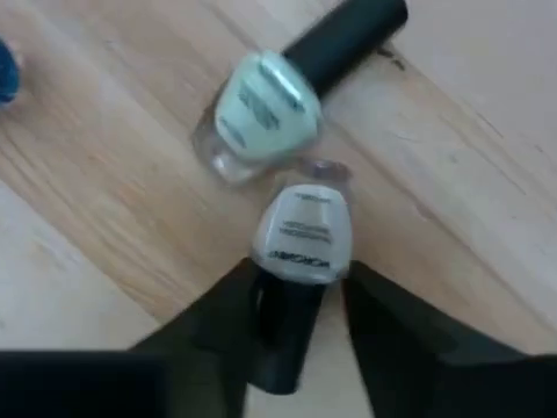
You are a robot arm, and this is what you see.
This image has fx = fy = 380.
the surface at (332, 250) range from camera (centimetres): 8.3
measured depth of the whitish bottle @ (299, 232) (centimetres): 8.2
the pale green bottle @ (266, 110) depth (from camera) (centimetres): 8.2
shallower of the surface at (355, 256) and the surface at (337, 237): surface at (337, 237)
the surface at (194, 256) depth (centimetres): 10.2
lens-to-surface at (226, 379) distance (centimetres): 6.2
